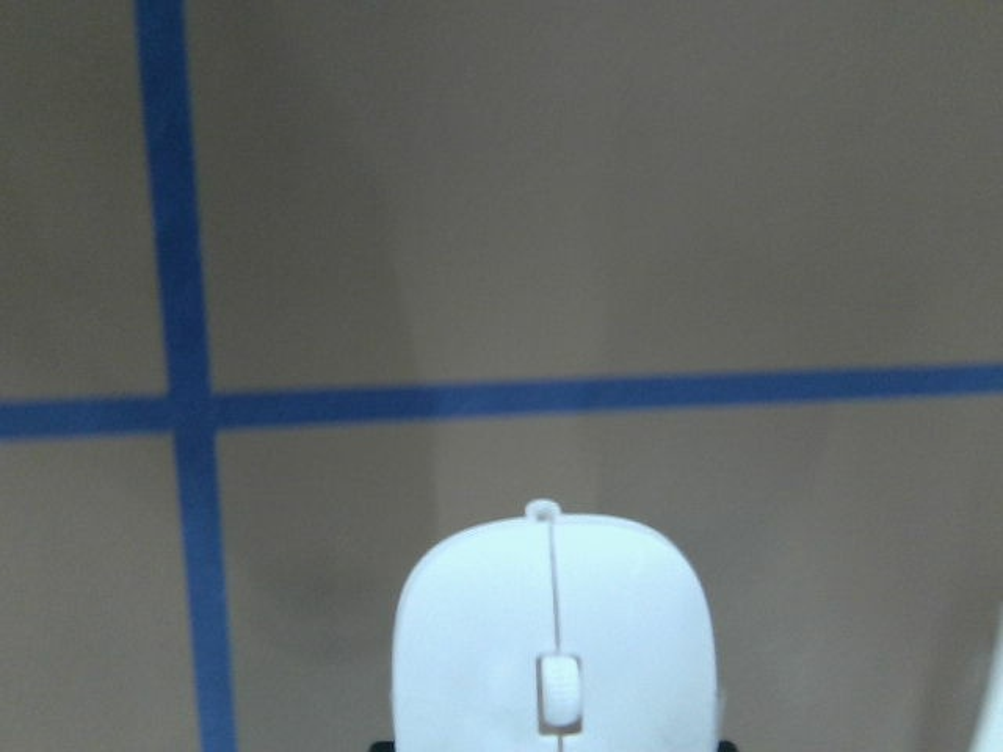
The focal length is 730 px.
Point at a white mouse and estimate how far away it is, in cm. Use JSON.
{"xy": [552, 630], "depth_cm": 12.3}
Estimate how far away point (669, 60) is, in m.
0.182
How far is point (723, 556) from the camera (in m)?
0.232
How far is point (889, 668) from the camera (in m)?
0.261
